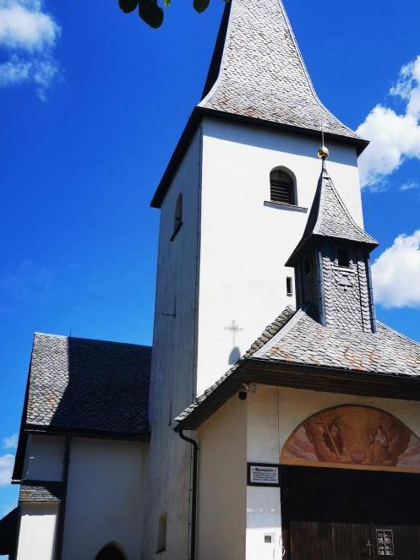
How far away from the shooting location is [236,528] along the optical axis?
1266cm

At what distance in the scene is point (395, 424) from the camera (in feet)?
45.4

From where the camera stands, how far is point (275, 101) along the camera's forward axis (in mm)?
21735

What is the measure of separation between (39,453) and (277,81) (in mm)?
13738

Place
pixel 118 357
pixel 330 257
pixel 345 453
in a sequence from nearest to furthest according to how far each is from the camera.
1. pixel 345 453
2. pixel 330 257
3. pixel 118 357

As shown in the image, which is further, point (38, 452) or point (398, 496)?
point (38, 452)

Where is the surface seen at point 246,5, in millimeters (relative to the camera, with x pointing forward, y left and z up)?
(25652, -1332, 9917)

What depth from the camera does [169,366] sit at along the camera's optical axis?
19.9 metres

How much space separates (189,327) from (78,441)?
5.50 metres

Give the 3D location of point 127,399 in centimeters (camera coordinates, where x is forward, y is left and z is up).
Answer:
(2290, 267, -387)

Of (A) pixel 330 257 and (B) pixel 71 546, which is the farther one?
(B) pixel 71 546

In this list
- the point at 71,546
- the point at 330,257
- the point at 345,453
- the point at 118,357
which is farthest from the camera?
the point at 118,357

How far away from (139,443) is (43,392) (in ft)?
11.8

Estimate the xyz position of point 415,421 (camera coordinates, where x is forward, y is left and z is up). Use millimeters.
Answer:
(14017, -4188, -2899)

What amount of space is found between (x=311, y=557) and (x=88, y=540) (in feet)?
30.5

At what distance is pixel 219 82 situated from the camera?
2199 centimetres

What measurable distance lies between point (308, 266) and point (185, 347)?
3941 mm

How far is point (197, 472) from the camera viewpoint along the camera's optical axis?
51.4 ft

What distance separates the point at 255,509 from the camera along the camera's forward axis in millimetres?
12246

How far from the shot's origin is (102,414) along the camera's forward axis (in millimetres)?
21612

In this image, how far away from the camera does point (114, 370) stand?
24839mm

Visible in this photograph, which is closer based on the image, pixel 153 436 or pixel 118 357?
pixel 153 436

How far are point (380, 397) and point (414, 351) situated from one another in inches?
68.3
